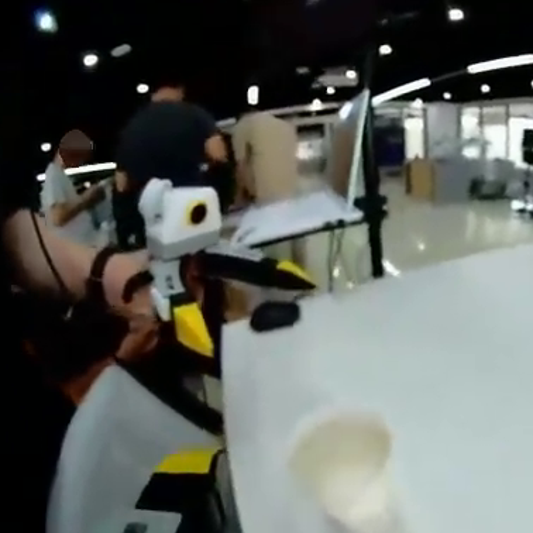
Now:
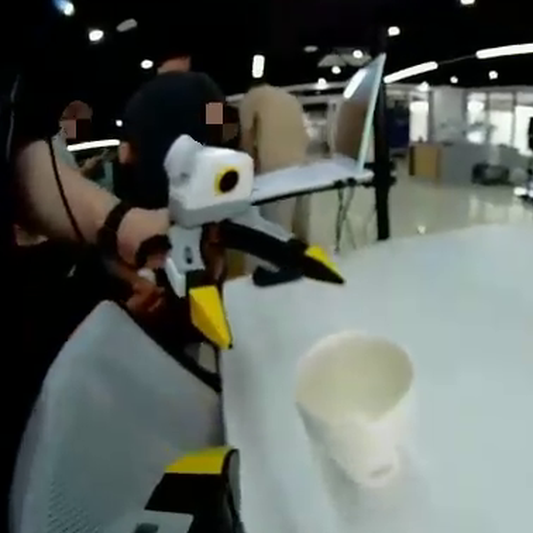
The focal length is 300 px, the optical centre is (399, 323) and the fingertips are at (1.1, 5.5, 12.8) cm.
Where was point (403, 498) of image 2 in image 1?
out of view
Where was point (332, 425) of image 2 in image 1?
[325, 485]
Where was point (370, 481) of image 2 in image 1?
[367, 527]
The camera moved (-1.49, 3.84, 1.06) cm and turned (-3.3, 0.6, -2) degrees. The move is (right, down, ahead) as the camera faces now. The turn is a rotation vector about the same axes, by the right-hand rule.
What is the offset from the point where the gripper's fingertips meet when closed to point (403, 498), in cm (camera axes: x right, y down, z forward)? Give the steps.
Match in image 1: out of view, so can't triangulate
Estimated depth ≈ 20.6 cm
Right of the camera ≈ 0.3 cm
Down from the camera ≈ 13.7 cm
Offset = (right, down, depth) − fingertips = (0.3, 13.7, 20.6) − (1.1, 5.5, 12.8) = (-0.8, 8.2, 7.8) cm
Between the fingers? no
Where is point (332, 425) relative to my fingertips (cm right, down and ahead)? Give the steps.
Match in image 1: (325, 485)
Lens distortion: too large to triangulate
Estimated depth ≈ 14.5 cm
Right of the camera ≈ -3.5 cm
Down from the camera ≈ 5.2 cm
Offset = (right, down, depth) − fingertips = (-3.5, 5.2, 14.5) − (1.1, 5.5, 12.8) = (-4.6, -0.3, 1.7) cm
Between the fingers? no
